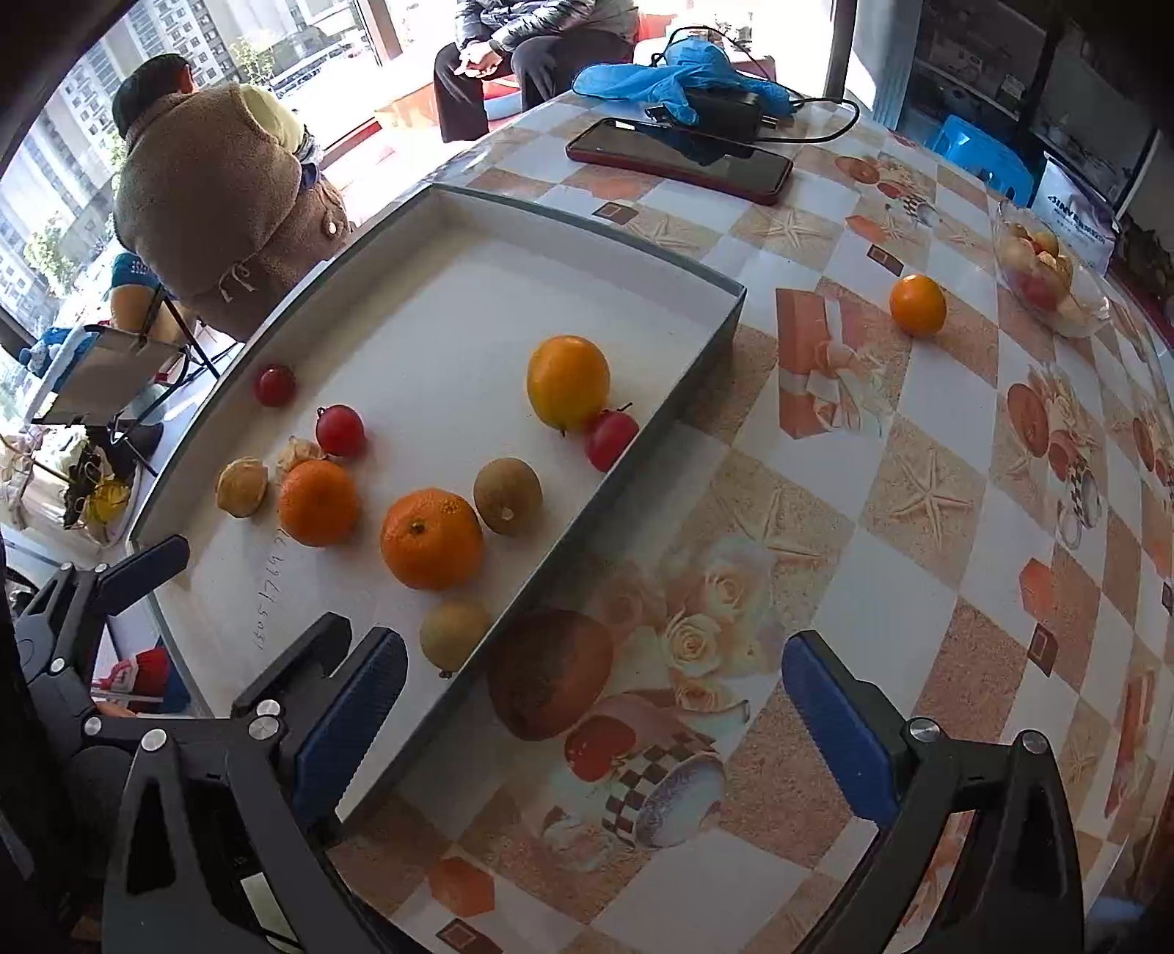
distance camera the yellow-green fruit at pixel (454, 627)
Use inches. 5.5 inches.
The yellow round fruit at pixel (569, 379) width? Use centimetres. 3.1 centimetres.
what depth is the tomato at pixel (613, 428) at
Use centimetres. 16.5 centimetres.
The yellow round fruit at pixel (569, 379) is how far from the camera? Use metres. 0.163 metres.
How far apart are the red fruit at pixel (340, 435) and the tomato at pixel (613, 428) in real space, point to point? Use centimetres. 12.0 centimetres.
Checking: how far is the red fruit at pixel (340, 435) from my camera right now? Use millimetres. 177 millimetres.
